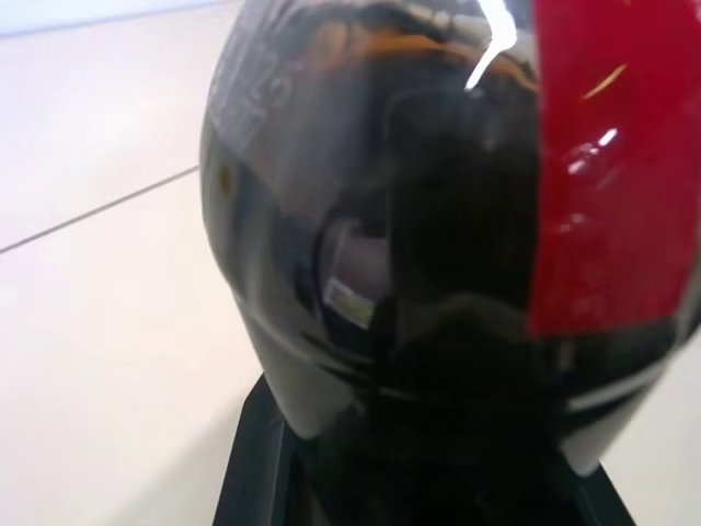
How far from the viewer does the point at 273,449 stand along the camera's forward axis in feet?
0.22

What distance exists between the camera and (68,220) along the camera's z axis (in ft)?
0.81

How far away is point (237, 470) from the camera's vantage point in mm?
63

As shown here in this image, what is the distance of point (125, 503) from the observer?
0.462 feet

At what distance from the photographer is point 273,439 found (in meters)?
0.07

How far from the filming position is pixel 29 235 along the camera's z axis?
0.24 m

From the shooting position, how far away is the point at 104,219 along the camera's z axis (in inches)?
9.82
